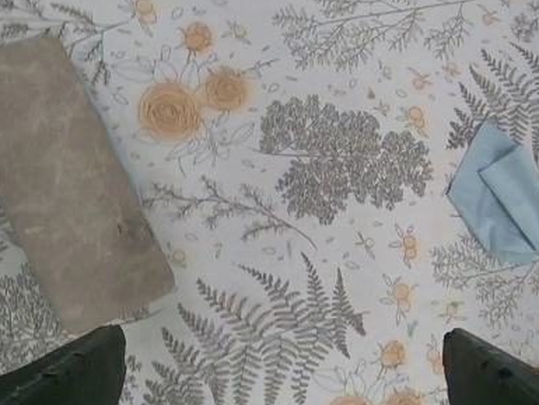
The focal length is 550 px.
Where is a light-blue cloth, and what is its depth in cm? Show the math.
Pixel: (511, 209)
Opposite edges: (471, 231), (533, 165)
Apparent span = sqrt((533 - 471)**2 + (231 - 165)**2) = 91 px
Real span ~ 6.9 cm
Distance from the camera = focal length * real span / apparent span = 550 * 6.9 / 91 = 41.7 cm
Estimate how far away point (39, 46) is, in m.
0.299
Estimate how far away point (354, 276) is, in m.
0.378
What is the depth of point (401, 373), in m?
0.382
